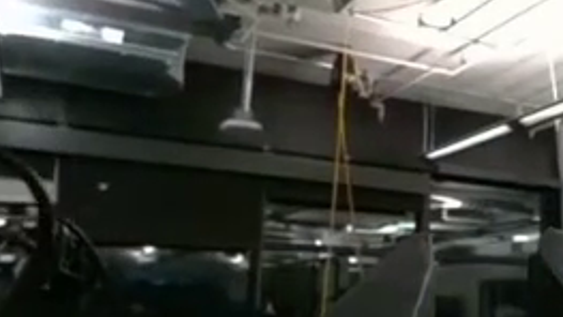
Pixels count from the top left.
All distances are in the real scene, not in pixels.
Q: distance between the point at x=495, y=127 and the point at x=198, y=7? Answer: 8.2 feet
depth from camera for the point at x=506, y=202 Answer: 18.5 feet
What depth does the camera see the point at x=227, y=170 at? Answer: 17.7 feet
